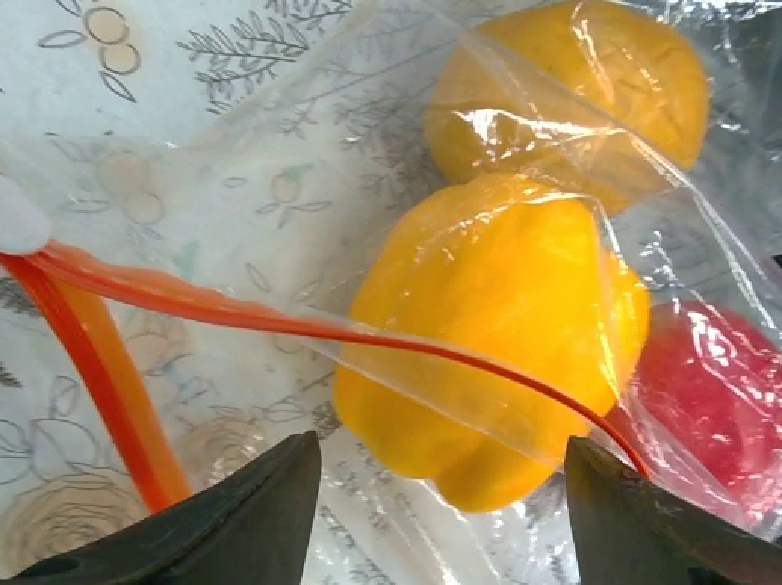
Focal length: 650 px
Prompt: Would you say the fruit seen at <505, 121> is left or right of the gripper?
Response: Right.

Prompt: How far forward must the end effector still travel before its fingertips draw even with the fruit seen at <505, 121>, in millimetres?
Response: 80 mm.

